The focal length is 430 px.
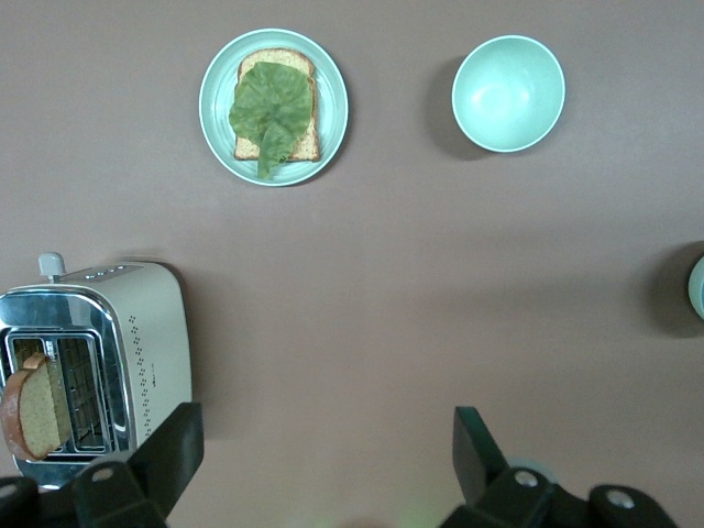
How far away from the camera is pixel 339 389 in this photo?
2.142ft

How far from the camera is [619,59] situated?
0.548 meters

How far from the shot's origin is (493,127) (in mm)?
558

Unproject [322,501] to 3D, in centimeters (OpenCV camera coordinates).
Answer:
(-5.3, 37.8, 69.0)

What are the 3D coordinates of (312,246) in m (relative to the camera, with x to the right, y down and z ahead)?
(-0.061, -0.031, 0.616)

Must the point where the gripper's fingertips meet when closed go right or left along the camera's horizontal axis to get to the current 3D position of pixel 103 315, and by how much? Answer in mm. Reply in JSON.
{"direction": "left", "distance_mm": 265}

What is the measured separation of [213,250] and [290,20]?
1.090 feet

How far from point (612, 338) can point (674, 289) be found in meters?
0.107

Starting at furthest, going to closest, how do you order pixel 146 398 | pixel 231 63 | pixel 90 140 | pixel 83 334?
pixel 90 140 → pixel 231 63 → pixel 146 398 → pixel 83 334

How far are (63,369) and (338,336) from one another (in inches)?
13.64

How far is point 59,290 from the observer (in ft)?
1.513

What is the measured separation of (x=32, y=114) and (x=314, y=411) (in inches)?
23.44

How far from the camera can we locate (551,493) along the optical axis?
10.0cm

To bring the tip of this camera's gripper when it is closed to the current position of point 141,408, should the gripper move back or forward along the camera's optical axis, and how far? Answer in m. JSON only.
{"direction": "forward", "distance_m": 0.341}

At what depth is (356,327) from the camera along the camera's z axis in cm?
63.3

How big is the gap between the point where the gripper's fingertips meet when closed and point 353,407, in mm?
515

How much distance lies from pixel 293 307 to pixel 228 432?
0.237m

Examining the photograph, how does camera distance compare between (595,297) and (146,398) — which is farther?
(595,297)

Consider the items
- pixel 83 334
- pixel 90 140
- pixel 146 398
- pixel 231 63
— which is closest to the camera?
pixel 83 334

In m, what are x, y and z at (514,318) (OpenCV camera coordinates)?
(0.230, 0.072, 0.616)

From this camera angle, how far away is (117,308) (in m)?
0.477

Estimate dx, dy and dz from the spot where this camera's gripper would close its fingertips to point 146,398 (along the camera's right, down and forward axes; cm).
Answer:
(-24.4, 9.6, 35.2)

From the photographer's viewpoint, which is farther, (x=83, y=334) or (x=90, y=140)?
(x=90, y=140)

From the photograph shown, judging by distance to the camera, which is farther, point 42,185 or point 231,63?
point 42,185

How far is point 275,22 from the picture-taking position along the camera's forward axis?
563mm

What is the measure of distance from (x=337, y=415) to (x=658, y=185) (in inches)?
22.14

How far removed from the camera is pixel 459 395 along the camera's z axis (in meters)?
0.643
